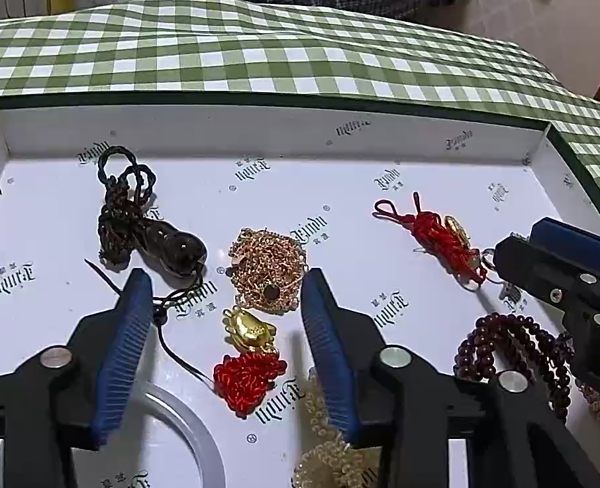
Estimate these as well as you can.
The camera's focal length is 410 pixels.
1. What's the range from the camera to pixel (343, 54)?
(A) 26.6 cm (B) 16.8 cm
A
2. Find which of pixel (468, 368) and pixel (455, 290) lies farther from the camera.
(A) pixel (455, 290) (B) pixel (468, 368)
A
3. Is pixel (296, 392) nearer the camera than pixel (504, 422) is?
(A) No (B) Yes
A
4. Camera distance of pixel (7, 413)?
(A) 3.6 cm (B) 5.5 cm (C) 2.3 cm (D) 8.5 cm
B
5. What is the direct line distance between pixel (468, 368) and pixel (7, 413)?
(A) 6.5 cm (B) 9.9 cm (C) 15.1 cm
C
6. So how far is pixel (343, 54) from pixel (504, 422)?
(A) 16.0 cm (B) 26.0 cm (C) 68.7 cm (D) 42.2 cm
B
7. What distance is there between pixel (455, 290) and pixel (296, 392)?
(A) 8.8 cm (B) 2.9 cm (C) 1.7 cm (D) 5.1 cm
A
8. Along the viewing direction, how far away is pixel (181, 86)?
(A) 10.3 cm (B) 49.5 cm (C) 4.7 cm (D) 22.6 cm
D
